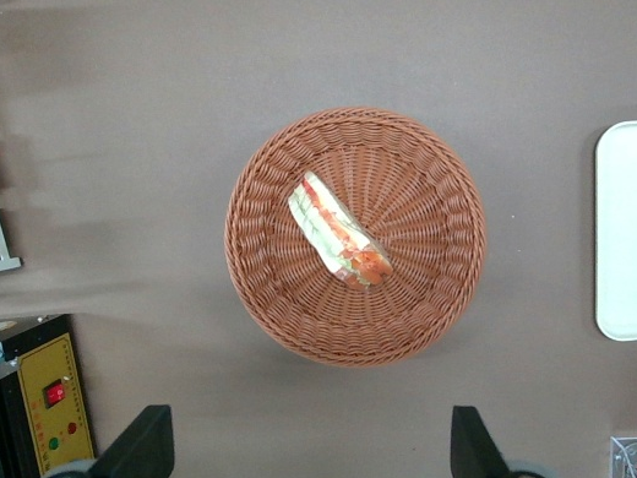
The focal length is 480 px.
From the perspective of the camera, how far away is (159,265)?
619 millimetres

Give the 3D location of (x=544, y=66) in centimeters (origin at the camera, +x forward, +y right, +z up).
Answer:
(54.4, 26.3, 20.1)

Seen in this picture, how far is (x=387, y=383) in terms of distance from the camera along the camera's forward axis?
1.988ft

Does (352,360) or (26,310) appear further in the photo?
(26,310)

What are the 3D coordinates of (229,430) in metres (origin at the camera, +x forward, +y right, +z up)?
(0.636, -0.119, -0.258)

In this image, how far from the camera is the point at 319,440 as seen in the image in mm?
625

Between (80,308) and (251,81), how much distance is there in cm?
36.6

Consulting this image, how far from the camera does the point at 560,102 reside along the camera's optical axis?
0.546 m

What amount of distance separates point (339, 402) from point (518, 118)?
1.377ft

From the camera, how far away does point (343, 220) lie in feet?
1.613

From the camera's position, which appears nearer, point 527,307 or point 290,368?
point 527,307

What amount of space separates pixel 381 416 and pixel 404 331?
0.134 metres

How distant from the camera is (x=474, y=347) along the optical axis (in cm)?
58.9

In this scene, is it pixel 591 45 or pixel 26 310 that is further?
pixel 26 310

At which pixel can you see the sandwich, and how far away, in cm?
[338,234], 47.5 cm

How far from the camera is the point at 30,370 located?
0.548 metres

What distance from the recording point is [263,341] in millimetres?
616

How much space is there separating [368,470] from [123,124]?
544mm
